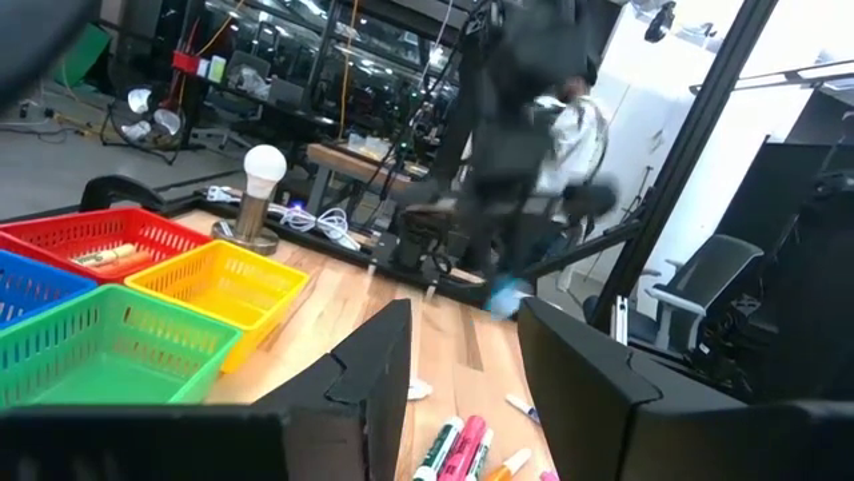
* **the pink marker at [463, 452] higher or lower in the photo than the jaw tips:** lower
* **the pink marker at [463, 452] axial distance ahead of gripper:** 7.5 in
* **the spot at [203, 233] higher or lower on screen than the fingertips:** higher
